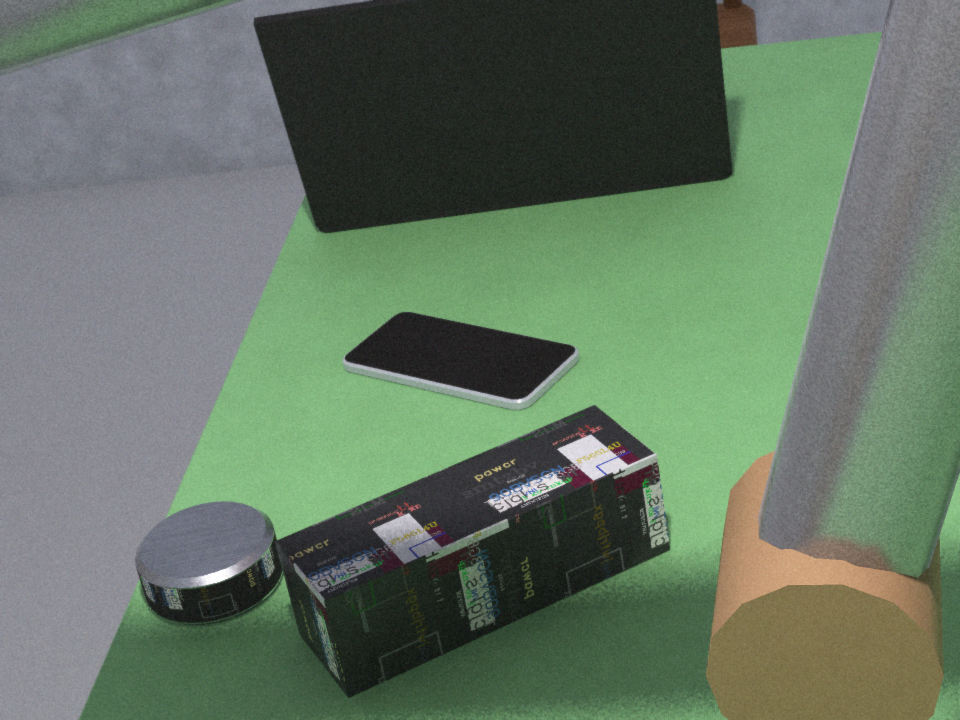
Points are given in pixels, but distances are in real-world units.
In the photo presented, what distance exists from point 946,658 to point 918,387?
38.6 cm

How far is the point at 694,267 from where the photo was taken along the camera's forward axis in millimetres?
1452

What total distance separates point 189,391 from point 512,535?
205.9 centimetres

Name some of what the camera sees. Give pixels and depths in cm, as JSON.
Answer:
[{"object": "phone", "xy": [462, 360], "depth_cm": 137.4}, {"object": "can", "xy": [209, 563], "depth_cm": 116.5}]

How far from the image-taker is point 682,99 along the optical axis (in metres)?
1.506

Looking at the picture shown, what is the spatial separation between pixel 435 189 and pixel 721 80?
0.794 feet

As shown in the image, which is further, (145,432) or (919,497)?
(145,432)

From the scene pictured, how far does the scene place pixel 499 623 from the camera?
3.680 feet

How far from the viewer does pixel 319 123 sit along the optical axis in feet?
4.972

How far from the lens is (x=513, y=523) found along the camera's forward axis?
3.601ft

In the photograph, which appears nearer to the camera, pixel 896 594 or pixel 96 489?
pixel 896 594

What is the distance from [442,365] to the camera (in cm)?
137.2

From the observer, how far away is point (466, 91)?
1496mm

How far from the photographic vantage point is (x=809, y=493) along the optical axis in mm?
737

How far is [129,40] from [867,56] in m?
2.223

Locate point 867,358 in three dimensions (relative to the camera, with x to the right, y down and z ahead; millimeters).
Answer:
(136, -1, 697)

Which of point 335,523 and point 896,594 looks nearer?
point 896,594

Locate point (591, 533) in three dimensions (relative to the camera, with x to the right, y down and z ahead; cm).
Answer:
(6.3, 9.9, 112.7)
